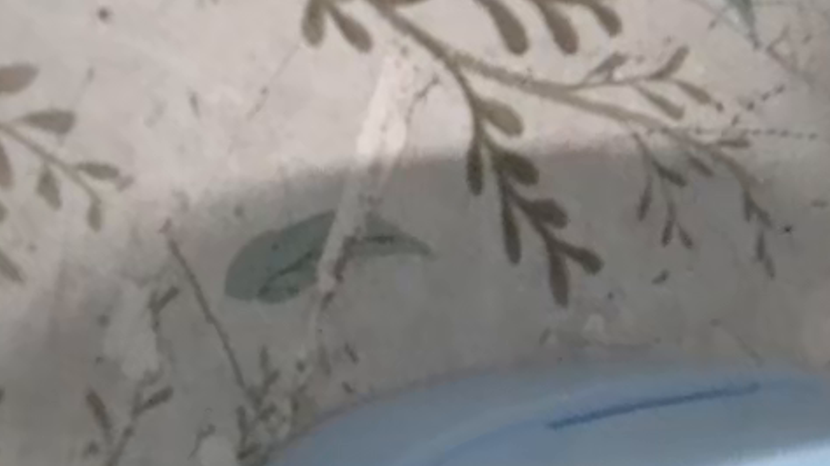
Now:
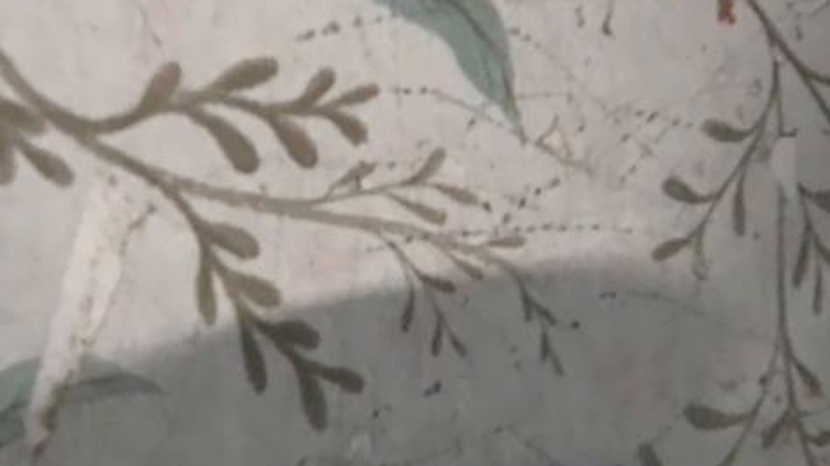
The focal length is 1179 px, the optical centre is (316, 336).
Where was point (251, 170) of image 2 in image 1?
[521, 52]
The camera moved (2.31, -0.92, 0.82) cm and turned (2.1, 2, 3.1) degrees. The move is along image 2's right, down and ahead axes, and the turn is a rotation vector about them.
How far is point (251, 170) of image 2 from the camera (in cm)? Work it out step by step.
Same point in image 1: (521, 52)
Lens distortion: small, but non-square pixels can throw off triangulation
Depth by eye ≈ 12.2 cm
